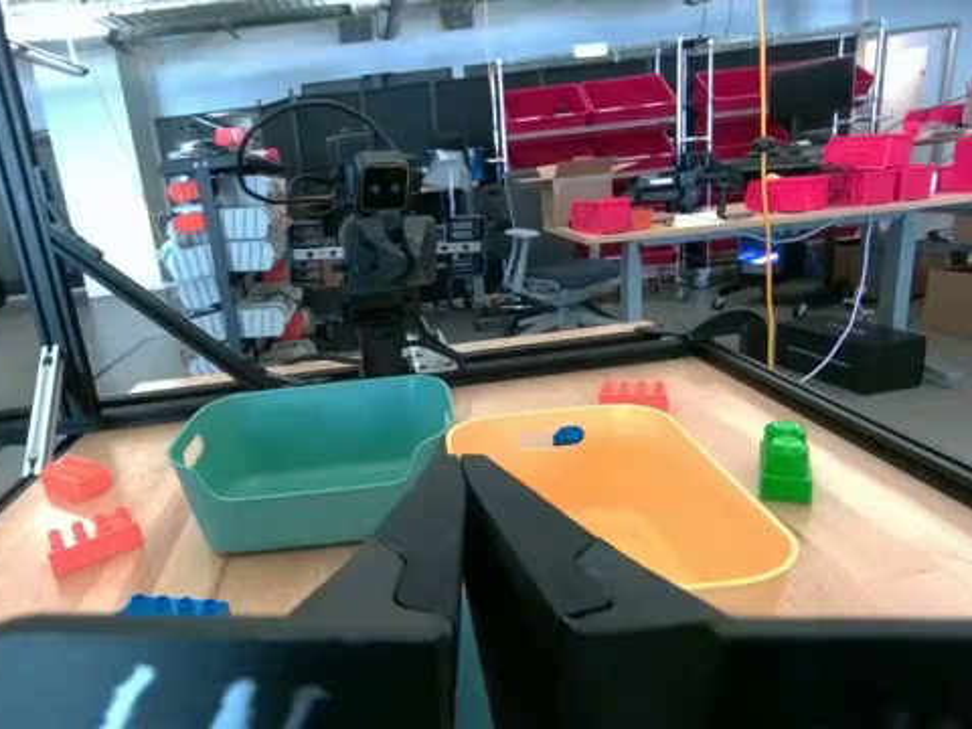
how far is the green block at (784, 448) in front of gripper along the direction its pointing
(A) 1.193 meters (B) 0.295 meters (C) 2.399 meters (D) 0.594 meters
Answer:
B
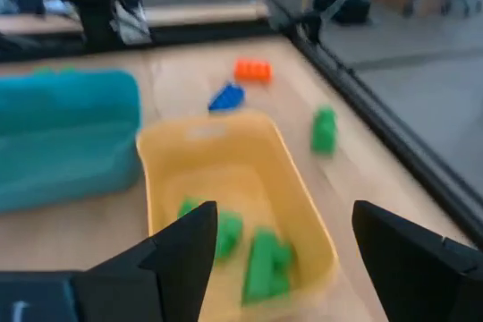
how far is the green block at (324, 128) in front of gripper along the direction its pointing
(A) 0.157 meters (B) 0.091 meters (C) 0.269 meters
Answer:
C
